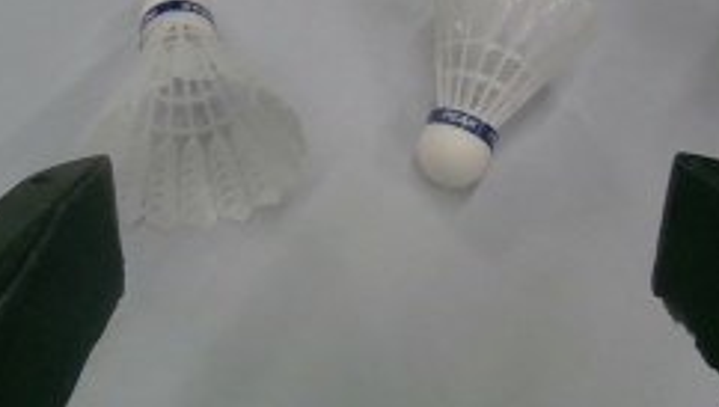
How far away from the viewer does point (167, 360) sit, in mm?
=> I'd estimate 185 millimeters.
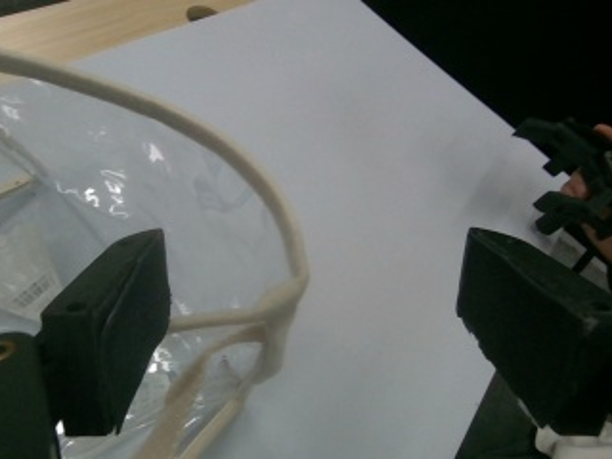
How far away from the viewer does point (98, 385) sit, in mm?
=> I'd estimate 62 millimeters.
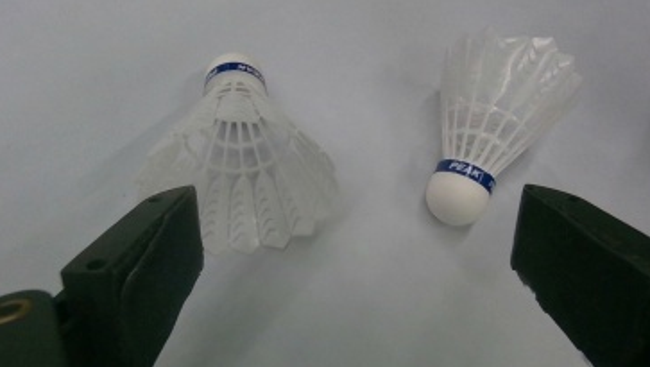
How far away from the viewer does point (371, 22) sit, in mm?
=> I'd estimate 225 millimeters.
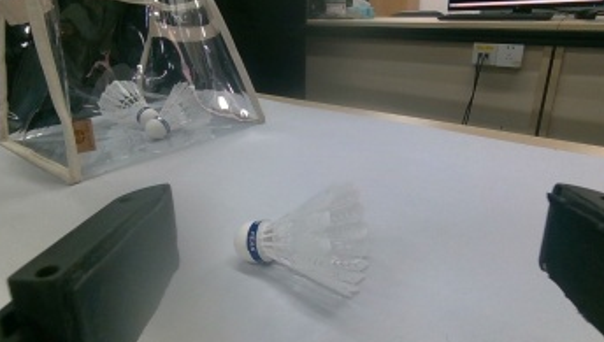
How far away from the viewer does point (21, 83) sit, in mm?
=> I'd estimate 408 millimeters.
